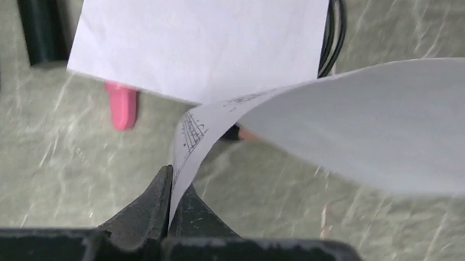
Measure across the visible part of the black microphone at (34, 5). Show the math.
True size ~ 3.3 cm
Edges: (19, 9), (57, 1)
Size in the image = sqrt((57 - 19)**2 + (9 - 1)**2) = 39 px
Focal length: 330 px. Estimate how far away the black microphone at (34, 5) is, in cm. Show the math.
Depth = focal length * true size / size in the image = 330 * 3.3 / 39 = 27.9 cm
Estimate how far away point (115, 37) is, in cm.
26.4
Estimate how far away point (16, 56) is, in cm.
31.0
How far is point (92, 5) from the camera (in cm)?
25.9
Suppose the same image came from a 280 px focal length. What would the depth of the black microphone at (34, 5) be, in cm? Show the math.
Depth = focal length * true size / size in the image = 280 * 3.3 / 39 = 23.7 cm
